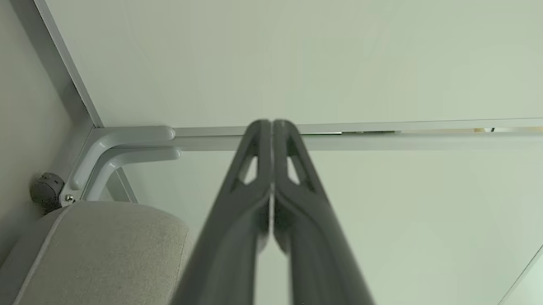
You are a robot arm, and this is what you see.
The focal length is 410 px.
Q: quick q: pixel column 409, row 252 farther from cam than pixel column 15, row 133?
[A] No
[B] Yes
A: B
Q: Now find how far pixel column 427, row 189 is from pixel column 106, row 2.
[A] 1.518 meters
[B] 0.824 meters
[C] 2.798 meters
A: B
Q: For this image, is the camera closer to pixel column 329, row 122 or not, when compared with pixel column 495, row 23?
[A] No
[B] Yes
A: A
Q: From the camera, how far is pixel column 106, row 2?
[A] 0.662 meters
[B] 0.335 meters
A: A
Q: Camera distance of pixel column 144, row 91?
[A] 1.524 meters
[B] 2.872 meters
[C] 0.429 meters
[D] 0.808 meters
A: D
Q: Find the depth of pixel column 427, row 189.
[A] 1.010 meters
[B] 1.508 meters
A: A
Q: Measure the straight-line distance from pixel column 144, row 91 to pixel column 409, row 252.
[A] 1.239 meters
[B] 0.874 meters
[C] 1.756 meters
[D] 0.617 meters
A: B
